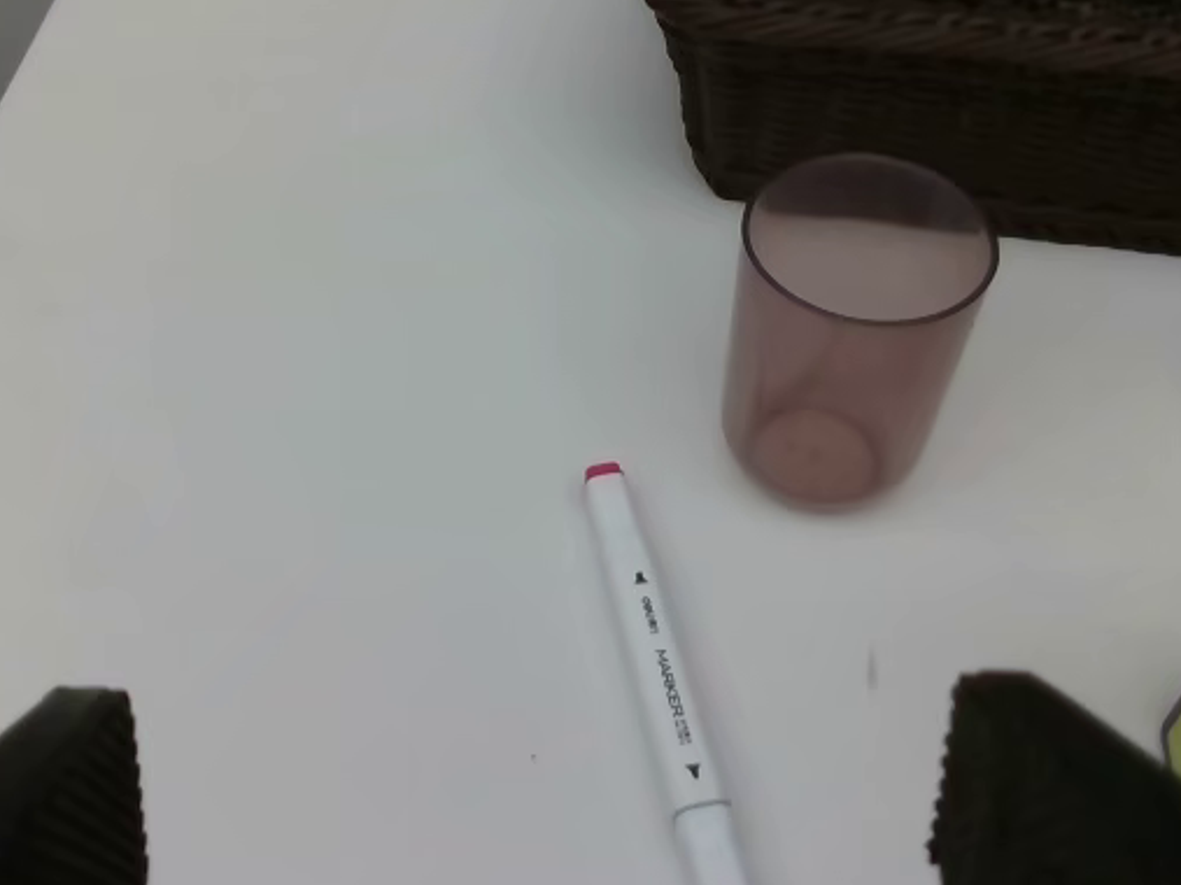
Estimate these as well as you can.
Not the length, the width: how wide is the cup at x=856, y=327 (cm)? Answer in JSON.
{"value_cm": 5.8}

Depth of the cup at x=856, y=327 from the viewer (cm)? Answer in JSON.
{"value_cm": 34.0}

Please estimate the real-world length of the cup at x=856, y=327, taking its longest visible dimension. (Unit: cm) Answer in JSON.
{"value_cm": 10.1}

